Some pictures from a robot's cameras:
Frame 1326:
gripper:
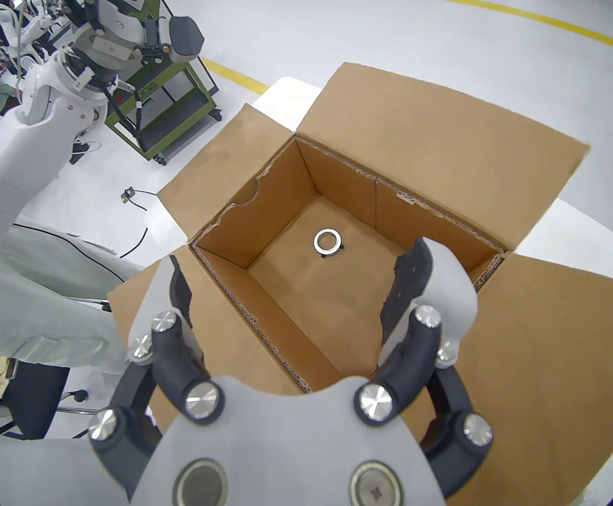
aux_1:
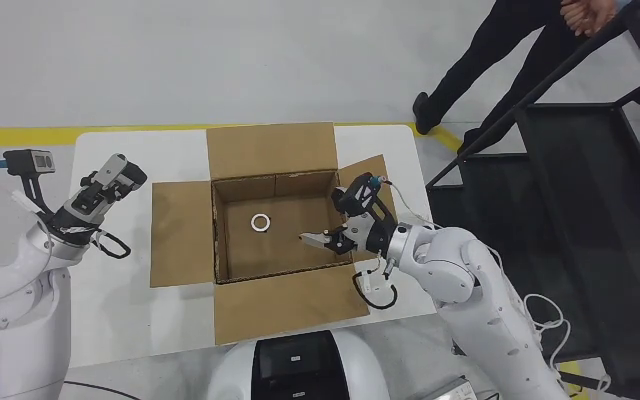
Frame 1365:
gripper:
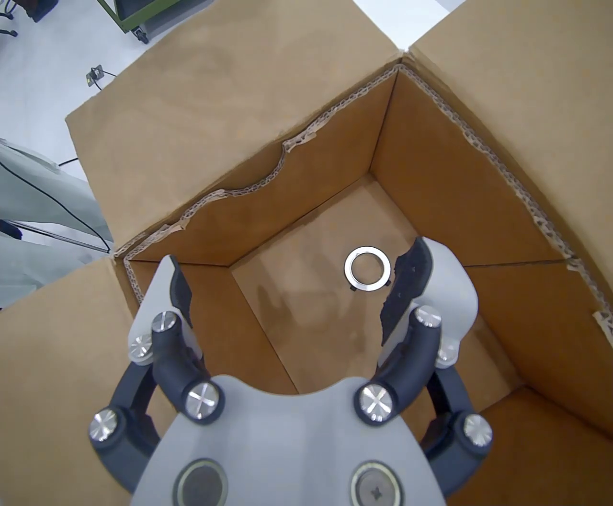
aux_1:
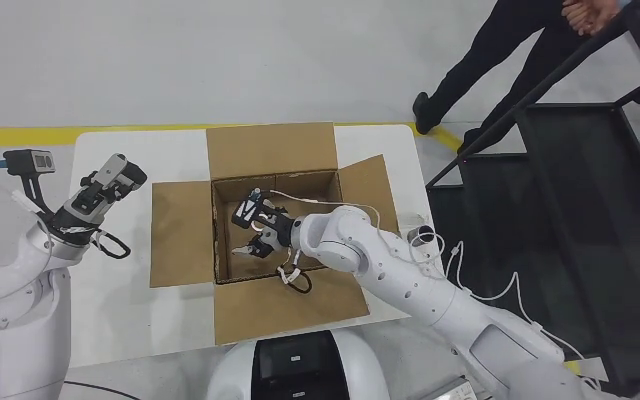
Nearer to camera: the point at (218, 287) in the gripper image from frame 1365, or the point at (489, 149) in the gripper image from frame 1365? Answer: The point at (489, 149) in the gripper image from frame 1365.
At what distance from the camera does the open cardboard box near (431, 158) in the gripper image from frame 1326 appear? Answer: Approx. 24 cm.
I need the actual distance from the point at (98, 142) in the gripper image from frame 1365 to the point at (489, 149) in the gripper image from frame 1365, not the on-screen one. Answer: Approx. 25 cm.
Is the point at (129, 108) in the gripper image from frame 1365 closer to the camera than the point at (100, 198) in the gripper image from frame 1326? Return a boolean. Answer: True
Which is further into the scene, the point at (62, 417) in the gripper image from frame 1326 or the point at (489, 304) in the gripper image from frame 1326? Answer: The point at (62, 417) in the gripper image from frame 1326.
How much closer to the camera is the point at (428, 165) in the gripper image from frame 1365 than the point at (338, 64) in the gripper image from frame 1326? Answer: 133 cm.
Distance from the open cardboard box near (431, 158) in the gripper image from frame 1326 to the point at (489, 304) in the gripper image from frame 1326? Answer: Approx. 16 cm.
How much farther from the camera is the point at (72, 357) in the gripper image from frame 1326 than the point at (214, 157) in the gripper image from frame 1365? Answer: 45 cm.
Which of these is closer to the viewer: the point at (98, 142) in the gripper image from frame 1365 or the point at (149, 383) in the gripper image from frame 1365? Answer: The point at (149, 383) in the gripper image from frame 1365.
